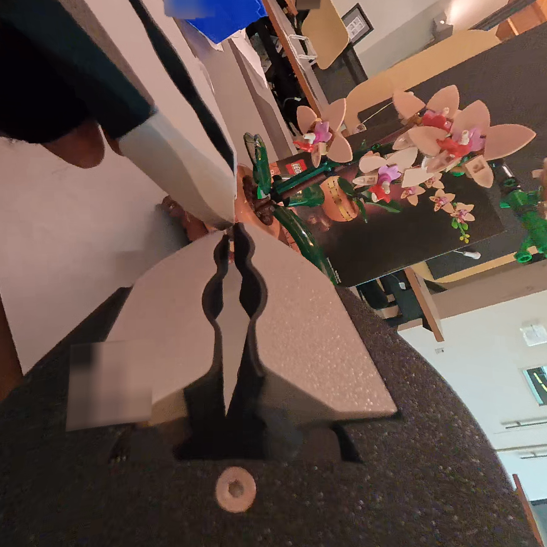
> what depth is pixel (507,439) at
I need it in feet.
14.7 ft.
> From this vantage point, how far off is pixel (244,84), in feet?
2.2 ft.
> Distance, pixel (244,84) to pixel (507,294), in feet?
16.0 ft.
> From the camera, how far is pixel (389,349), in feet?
0.3 ft.
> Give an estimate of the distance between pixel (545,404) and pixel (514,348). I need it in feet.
2.2 ft.
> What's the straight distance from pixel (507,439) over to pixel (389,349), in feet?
18.2 ft.
